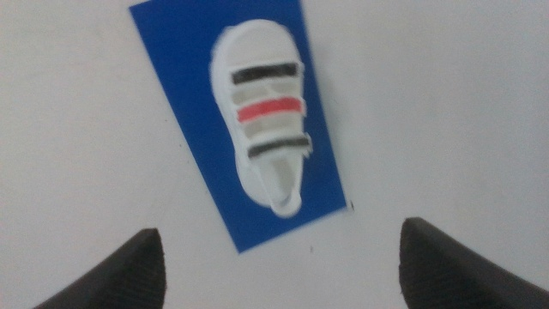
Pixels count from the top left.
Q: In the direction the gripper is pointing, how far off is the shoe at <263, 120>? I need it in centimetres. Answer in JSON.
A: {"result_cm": 11.4}
